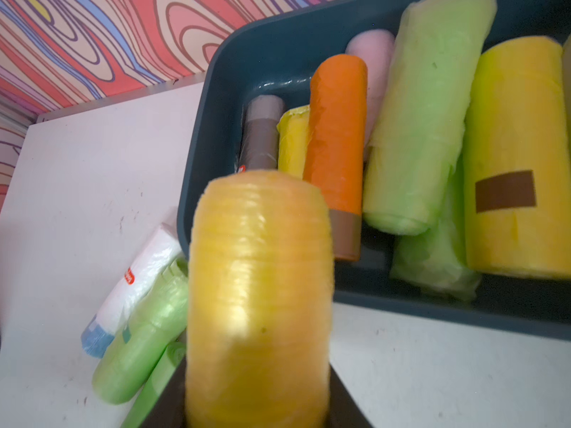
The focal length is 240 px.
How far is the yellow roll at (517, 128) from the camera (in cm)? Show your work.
Physical size ≈ 13.4 cm
Edge pixels: (514, 39), (524, 277)
Apparent size = √((524 - 514)² + (277 - 39)²) = 238 px
Distance from the camera = focal length · physical size / apparent size = 240 · 13.4 / 238 = 13.5 cm
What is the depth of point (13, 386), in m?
0.330
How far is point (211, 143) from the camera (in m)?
0.265
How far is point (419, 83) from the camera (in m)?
0.160
